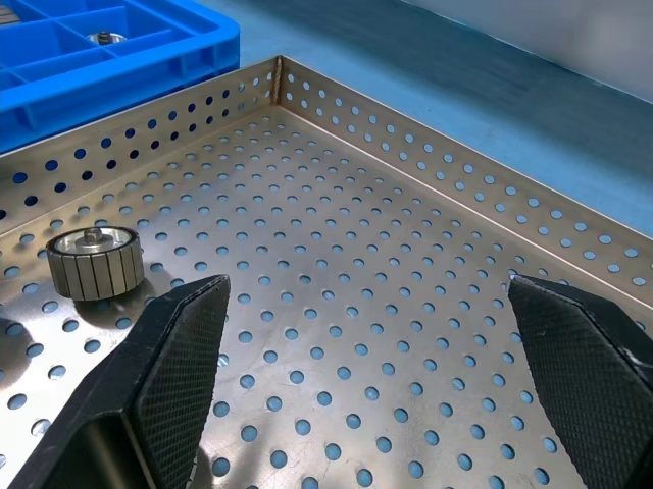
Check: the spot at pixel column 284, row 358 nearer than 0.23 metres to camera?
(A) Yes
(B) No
(A) Yes
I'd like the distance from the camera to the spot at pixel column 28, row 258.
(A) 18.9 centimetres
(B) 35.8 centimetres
(A) 18.9 centimetres
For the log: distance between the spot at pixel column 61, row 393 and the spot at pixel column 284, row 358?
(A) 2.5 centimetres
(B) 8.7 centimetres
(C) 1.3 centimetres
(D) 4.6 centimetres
(B) 8.7 centimetres
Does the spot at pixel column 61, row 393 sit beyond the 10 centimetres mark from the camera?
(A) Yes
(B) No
(A) Yes
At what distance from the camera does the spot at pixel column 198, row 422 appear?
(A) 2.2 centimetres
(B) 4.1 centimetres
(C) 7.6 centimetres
(C) 7.6 centimetres
